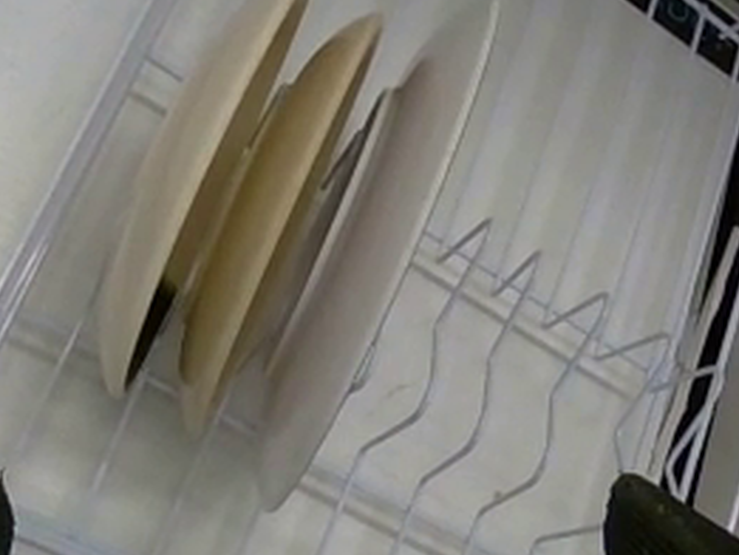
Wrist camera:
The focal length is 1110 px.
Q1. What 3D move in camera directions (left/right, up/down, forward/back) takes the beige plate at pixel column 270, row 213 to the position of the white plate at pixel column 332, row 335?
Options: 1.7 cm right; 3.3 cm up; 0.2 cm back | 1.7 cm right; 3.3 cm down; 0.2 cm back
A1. 1.7 cm right; 3.3 cm down; 0.2 cm back

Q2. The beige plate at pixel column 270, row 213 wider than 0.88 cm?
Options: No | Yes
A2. Yes

